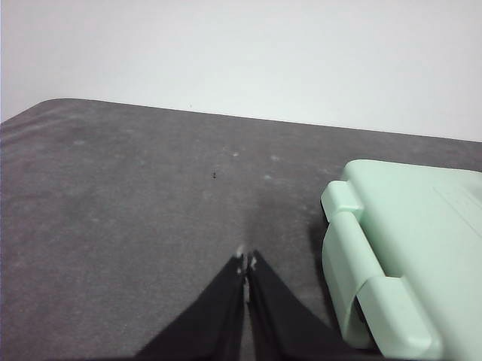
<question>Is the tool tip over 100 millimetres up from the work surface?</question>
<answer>yes</answer>
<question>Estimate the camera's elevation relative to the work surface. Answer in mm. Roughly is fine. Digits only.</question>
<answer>221</answer>
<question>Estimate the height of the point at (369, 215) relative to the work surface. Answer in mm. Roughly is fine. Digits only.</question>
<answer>79</answer>
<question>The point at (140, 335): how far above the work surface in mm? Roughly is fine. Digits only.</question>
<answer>0</answer>
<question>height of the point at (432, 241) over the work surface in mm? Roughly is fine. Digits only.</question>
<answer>88</answer>
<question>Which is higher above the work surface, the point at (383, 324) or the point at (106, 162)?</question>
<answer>point at (383, 324)</answer>
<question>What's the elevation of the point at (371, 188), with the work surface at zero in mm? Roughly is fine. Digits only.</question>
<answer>87</answer>
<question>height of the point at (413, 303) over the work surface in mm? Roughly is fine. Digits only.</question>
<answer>80</answer>
